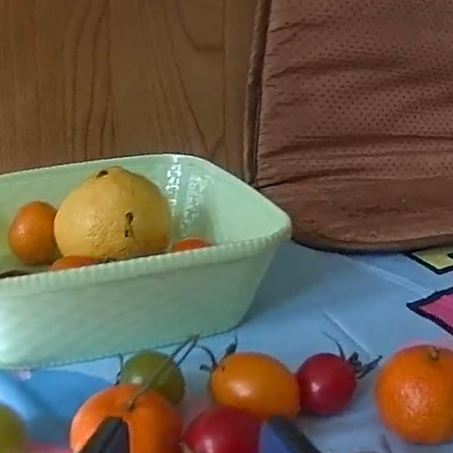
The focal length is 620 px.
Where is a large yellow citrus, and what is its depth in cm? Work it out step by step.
Position in the image: (117, 214)
Edges: (56, 213), (169, 213)
Apparent span = 169 - 56 = 113 px
Physical span ≈ 6.4 cm
Depth = focal length × physical span / apparent span = 620 × 6.4 / 113 = 35.1 cm
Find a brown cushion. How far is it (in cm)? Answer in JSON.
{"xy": [407, 79], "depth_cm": 49.7}
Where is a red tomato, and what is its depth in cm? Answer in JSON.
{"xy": [219, 441], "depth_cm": 20.5}
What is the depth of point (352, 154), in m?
0.511
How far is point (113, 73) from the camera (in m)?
0.434
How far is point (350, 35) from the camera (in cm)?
45.6
